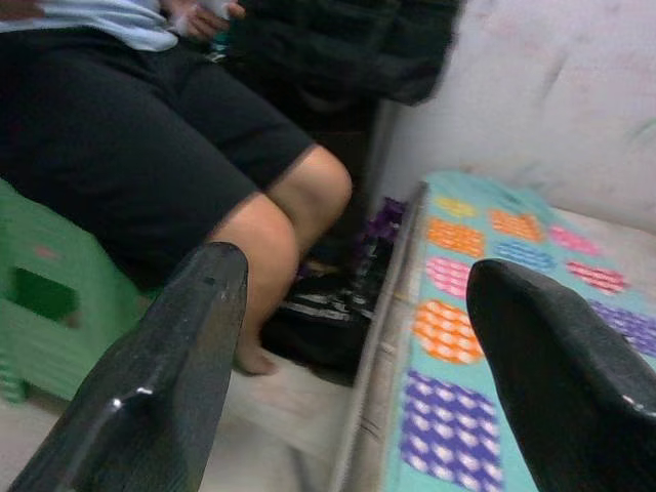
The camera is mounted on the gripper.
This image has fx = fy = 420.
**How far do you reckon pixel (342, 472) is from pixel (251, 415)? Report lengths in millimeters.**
499 mm

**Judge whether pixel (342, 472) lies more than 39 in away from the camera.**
no

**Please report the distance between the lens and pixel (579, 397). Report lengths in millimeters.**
61 mm

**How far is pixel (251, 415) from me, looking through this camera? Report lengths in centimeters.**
89.2 cm

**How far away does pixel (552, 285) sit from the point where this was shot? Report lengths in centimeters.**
8.0 cm

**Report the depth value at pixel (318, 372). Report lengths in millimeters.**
1024 mm

